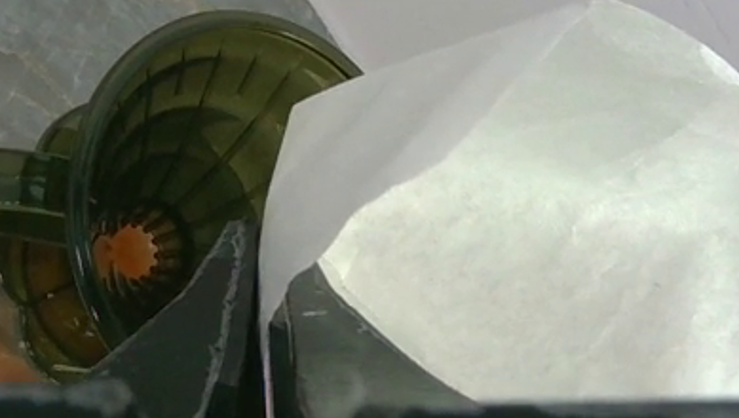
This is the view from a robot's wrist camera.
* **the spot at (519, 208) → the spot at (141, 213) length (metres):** 0.14
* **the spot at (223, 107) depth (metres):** 0.23
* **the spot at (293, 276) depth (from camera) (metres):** 0.11
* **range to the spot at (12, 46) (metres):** 0.37
